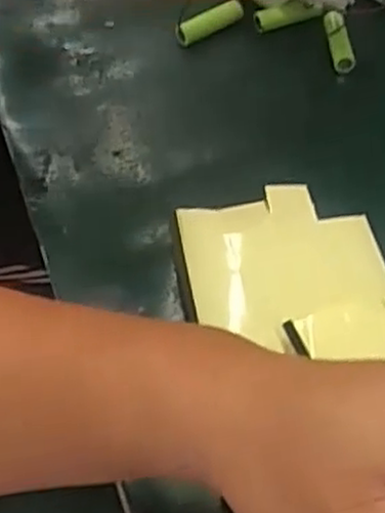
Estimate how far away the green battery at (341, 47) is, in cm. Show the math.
Opposite edges: (331, 10), (347, 75)
Physical size ≈ 4.6 cm
Size in the image = √((347 − 331)² + (75 − 10)²) = 67 px
Focal length ≈ 760 px
Depth = focal length × physical size / size in the image = 760 × 4.6 / 67 = 52.2 cm
